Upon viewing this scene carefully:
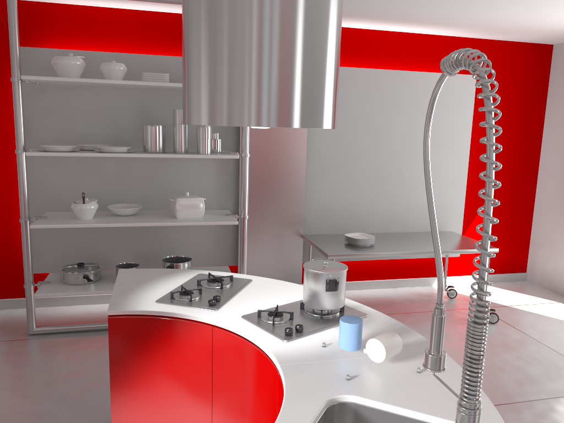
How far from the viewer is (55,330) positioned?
382 centimetres

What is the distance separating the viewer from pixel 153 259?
4.25m

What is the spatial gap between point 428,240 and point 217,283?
8.63ft

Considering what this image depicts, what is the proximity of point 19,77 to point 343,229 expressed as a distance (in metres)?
2.94

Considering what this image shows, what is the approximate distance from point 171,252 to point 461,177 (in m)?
2.90

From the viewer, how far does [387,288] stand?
517 centimetres

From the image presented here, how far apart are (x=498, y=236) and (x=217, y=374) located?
438 centimetres

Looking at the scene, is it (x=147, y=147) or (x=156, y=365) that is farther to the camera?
(x=147, y=147)

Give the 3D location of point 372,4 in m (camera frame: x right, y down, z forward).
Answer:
(0.69, -1.59, 3.75)

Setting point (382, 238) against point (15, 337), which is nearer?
point (15, 337)

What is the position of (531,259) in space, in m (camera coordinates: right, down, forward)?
(2.82, 0.55, 5.54)

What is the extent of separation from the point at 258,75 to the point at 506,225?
4.56m

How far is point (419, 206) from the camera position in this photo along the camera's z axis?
479cm

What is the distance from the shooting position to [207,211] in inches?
165

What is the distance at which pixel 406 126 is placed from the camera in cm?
461

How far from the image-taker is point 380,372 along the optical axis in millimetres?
1584

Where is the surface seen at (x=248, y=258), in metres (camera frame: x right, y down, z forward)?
(-0.30, 0.42, 4.39)

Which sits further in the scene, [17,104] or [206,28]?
[17,104]

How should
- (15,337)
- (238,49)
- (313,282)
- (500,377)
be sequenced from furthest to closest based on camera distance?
(15,337), (500,377), (313,282), (238,49)

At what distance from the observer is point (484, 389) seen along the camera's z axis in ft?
10.5

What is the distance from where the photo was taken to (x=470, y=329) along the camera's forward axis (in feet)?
2.73

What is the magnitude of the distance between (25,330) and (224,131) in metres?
2.27

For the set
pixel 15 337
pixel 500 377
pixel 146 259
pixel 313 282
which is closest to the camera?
pixel 313 282
